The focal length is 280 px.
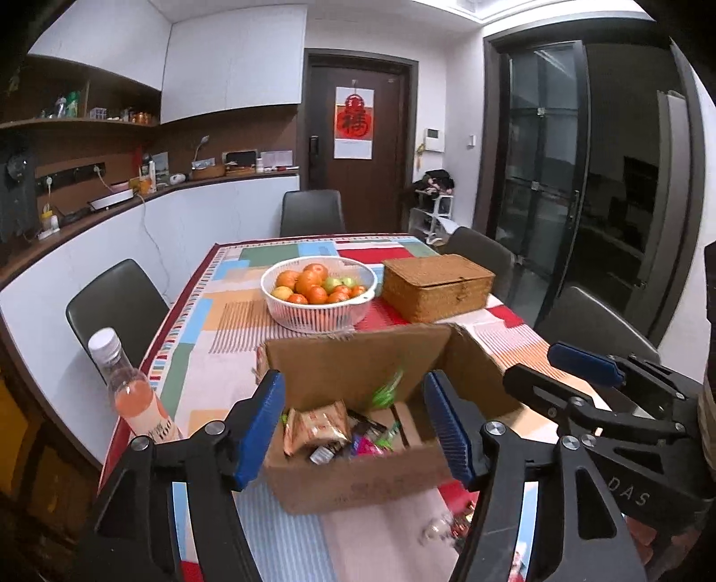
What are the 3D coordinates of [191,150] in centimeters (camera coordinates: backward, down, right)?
(-161.9, -119.9, -127.0)

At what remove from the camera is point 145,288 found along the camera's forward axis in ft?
2.332

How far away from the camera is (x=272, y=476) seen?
167 millimetres

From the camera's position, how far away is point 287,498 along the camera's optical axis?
0.652 ft

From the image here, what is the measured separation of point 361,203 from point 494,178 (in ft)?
3.944

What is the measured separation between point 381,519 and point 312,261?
61.7 centimetres

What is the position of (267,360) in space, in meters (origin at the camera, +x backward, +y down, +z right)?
(-0.277, 0.059, -0.092)

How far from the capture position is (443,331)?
0.322 m

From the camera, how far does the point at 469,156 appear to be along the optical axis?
69.34 inches

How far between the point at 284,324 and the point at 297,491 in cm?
39.6

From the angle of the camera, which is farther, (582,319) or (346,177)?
(346,177)

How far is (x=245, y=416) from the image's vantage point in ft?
0.279

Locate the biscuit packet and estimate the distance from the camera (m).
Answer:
[316,425], 0.298 m

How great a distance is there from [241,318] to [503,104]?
206.6 centimetres

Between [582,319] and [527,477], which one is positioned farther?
[582,319]

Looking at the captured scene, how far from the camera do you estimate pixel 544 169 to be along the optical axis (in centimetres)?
120.9

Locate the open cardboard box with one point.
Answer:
(358, 475)

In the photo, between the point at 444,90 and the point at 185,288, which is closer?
the point at 185,288

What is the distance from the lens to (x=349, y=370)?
1.056ft
